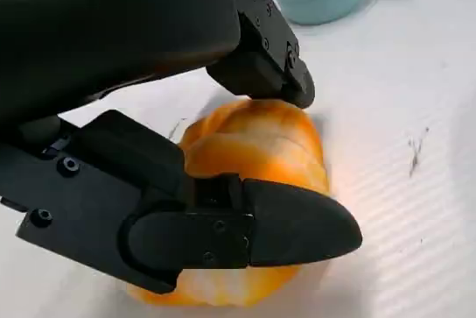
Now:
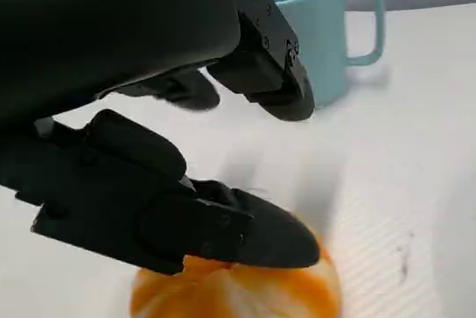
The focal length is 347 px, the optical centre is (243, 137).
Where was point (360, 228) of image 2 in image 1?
[368, 126]
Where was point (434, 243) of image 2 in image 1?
[453, 137]
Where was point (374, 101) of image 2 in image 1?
[394, 11]
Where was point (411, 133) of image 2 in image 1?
[434, 37]
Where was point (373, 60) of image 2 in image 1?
out of view
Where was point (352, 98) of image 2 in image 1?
[369, 10]
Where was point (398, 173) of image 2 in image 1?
[416, 74]
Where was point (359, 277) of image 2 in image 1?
[363, 171]
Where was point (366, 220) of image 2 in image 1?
[376, 118]
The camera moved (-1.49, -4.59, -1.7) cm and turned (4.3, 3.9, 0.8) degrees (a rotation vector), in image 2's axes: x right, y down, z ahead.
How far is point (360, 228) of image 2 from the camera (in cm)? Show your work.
In image 1: (368, 126)
Lens distortion: small
Corrected for the turn = (368, 126) rotated by (-4.3, -3.9, -0.8) degrees = (342, 150)
Parallax in y = 150 - 228 = -78 px
Pixels from centre = 150 - 137 = 13 px
Depth = (focal length * move down - pixels from centre * move ahead) / parallax = (347 * (-4.59) - 13 * (-1.7)) / (-78) = (-1592.73 - (-22.1)) / (-78) = -1570.63 / (-78) = 20.1 cm
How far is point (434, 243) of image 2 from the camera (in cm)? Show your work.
In image 1: (453, 137)
Lens distortion: small
Corrected for the turn = (453, 137) rotated by (-4.3, -3.9, -0.8) degrees = (423, 160)
Parallax in y = 160 - 243 = -83 px
Pixels from centre = 160 - 137 = 23 px
Depth = (focal length * move down - pixels from centre * move ahead) / parallax = (347 * (-4.59) - 23 * (-1.7)) / (-83) = (-1592.73 - (-39.1)) / (-83) = -1553.63 / (-83) = 18.7 cm
